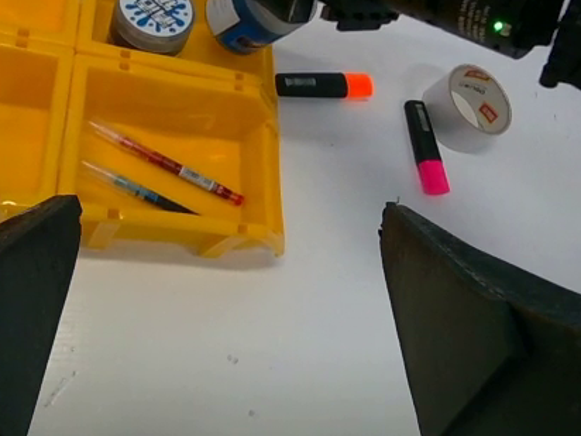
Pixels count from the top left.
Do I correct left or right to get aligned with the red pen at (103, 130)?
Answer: From what I can see, left.
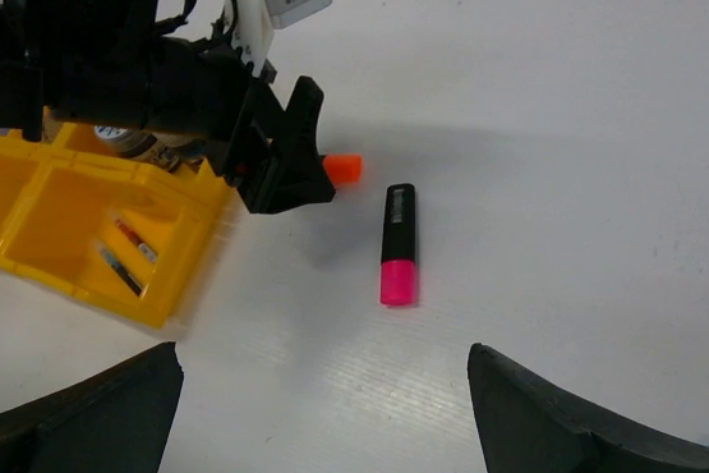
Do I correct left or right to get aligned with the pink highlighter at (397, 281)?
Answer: From what I can see, right.
